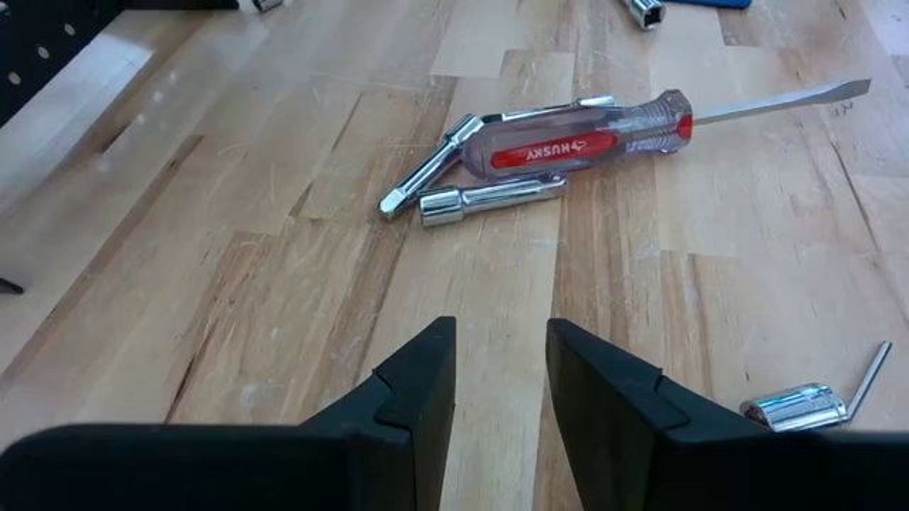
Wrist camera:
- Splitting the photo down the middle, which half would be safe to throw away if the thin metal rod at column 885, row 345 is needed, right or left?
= left
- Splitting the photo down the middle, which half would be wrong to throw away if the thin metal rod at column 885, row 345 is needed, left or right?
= right
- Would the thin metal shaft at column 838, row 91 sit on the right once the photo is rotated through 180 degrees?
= no
